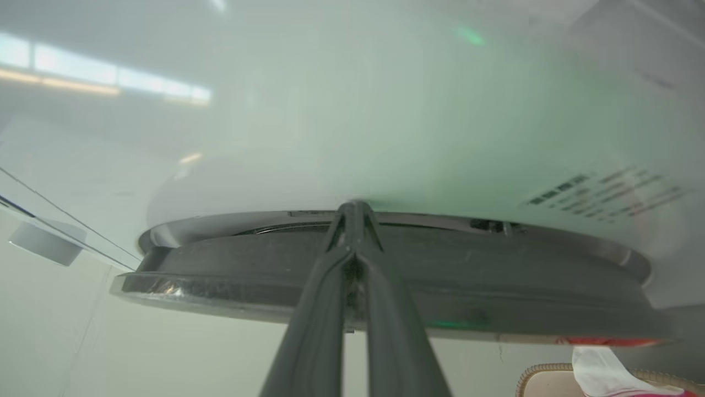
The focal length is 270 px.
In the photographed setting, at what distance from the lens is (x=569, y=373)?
0.394m

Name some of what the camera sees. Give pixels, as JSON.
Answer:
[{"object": "white washing machine", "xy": [385, 111]}, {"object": "washing machine door", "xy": [468, 270]}]
